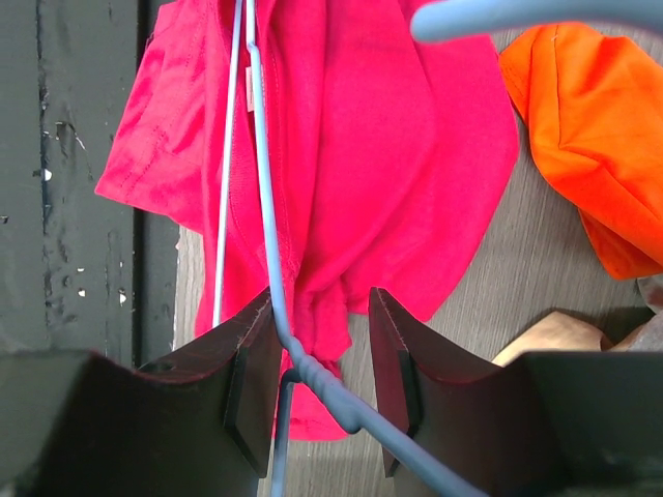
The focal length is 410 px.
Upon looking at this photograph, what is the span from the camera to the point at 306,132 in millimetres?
257

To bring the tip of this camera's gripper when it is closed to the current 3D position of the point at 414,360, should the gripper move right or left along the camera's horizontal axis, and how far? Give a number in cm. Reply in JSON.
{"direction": "right", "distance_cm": 1.9}

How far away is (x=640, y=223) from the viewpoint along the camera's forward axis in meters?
0.23

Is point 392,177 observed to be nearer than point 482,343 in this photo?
Yes

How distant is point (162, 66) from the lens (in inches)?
10.32

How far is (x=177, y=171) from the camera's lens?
280 mm

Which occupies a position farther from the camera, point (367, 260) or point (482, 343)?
point (482, 343)

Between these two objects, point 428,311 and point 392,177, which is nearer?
point 392,177

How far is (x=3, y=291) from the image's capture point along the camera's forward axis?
0.29 meters

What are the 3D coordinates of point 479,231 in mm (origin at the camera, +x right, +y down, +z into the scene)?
(109, -12, 304)

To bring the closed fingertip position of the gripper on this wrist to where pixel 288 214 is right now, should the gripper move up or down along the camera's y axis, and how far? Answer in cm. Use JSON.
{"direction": "up", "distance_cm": 3.8}

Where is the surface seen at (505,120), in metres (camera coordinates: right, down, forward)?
(0.119, -0.088, 0.278)

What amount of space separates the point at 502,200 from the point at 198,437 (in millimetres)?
312

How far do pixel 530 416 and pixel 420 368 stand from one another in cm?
3.9

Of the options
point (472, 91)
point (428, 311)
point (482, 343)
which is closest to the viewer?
point (472, 91)

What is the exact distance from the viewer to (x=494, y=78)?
26.5cm

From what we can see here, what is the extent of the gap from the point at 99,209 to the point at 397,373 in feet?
0.90

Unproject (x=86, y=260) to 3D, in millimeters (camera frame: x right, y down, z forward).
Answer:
(-179, 9, 292)

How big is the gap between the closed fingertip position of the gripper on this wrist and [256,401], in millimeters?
59

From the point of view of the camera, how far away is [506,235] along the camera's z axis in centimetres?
32.9

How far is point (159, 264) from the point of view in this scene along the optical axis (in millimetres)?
305

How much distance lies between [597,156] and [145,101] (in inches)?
12.20

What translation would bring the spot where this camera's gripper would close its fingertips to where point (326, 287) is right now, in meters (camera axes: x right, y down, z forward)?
(-0.001, 0.009, 0.127)

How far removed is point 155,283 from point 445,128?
23.9 cm

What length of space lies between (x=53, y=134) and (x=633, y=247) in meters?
0.42

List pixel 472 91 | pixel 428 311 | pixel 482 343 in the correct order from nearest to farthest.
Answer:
1. pixel 472 91
2. pixel 428 311
3. pixel 482 343

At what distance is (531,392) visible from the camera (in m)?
0.04
